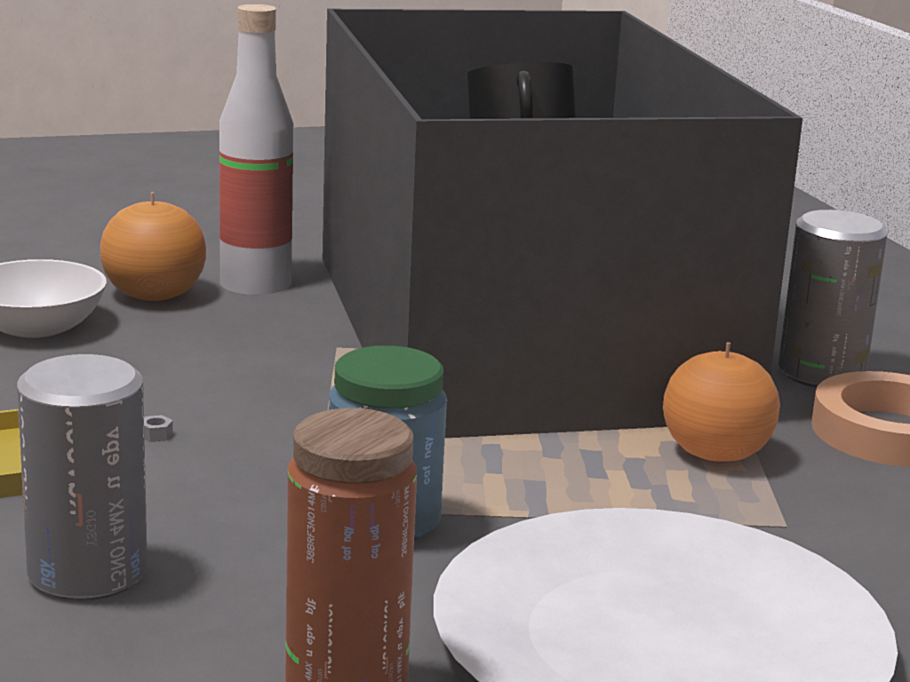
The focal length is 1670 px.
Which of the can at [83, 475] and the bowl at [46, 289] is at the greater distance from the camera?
the bowl
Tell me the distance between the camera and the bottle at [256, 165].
roughly 1.34m
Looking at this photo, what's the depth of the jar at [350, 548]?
roughly 0.78m
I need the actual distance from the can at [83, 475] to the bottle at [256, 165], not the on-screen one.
roughly 0.50m
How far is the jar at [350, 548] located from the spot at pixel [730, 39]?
roughly 1.23m
